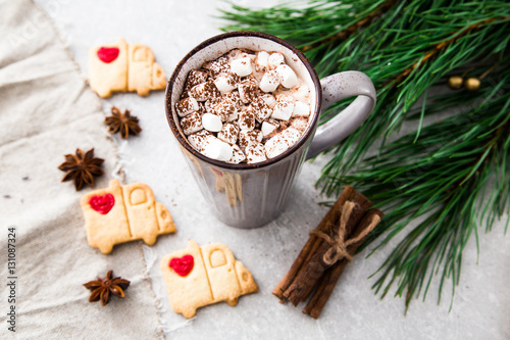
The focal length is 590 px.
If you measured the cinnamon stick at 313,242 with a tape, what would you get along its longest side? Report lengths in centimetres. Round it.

9cm

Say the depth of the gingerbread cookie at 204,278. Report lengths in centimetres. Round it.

41cm

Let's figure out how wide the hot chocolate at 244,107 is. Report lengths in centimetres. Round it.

8cm

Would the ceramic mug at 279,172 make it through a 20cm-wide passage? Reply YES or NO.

YES

